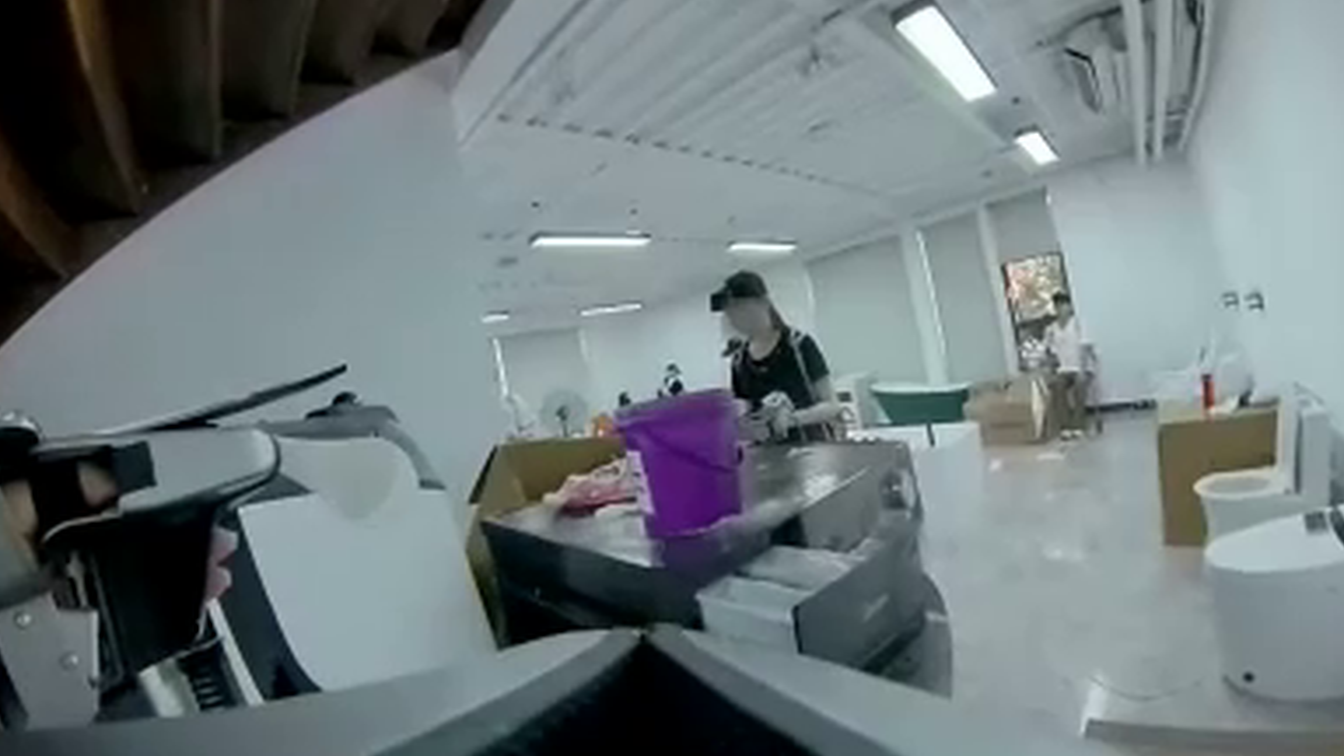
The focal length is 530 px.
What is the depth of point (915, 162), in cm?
436.1
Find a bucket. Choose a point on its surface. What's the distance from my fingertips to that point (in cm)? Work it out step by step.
Where the fingertips would meet: pixel (623, 622), depth ≈ 10.7 cm
Bucket: pixel (680, 460), depth ≈ 63.2 cm
Ahead = object depth - fingertip depth = 63.2 - 10.7 = 52.5 cm
Right of the fingertips ≈ 3.6 cm
Down from the fingertips ≈ 5.1 cm
Straight-line distance = √(ahead² + right² + down²) = √(52.5² + 3.6² + 5.1²) = 52.9 cm
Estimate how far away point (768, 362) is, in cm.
185.5
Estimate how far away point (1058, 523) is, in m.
2.69
